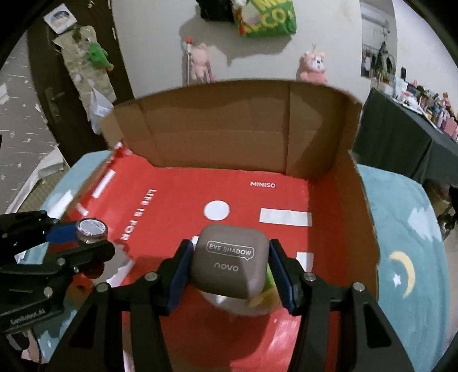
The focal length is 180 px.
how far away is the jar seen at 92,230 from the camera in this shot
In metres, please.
Depth: 0.106 metres.

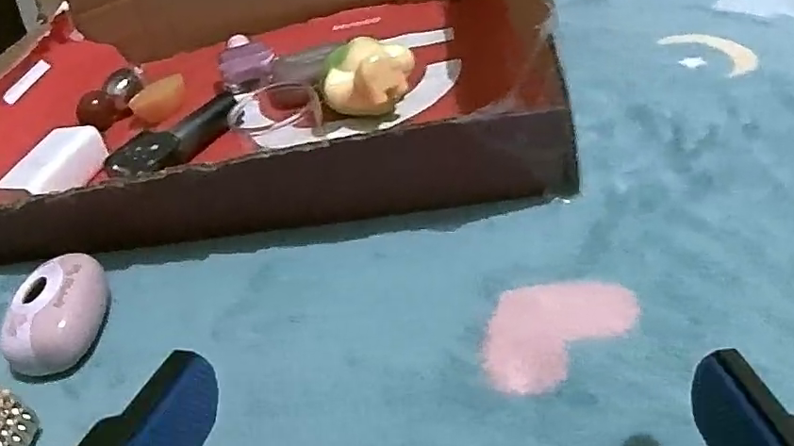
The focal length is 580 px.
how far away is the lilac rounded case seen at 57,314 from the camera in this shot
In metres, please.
Depth: 0.161 metres.

